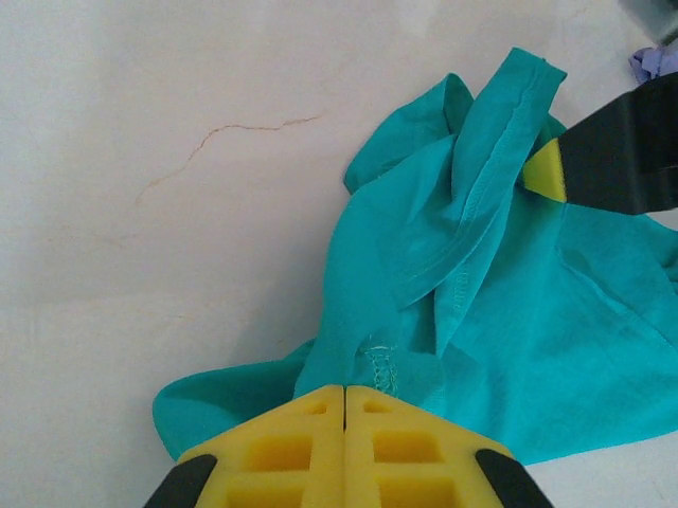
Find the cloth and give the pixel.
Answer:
[381,365]

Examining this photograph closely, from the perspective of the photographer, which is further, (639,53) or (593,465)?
(639,53)

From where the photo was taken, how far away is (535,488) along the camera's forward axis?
5.5 cm

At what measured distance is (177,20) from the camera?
0.260 m

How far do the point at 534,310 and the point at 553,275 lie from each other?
0.034 metres

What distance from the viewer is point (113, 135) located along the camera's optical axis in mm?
222

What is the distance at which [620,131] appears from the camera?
0.645 ft

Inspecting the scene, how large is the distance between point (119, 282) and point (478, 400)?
19.4 centimetres

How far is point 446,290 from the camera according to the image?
0.723 feet

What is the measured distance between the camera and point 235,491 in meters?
0.058

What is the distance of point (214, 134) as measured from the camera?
0.801ft

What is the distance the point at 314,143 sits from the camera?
26.8 cm

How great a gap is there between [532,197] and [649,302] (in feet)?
0.362

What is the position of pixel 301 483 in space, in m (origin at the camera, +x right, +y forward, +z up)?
(-0.005, 0.059, -0.033)

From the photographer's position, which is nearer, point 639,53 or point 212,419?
point 212,419

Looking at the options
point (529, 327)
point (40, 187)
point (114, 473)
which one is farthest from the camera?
point (529, 327)

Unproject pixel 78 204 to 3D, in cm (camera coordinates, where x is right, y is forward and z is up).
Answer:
(-12.9, 20.5, 2.4)

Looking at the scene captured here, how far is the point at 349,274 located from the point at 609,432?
20.6cm
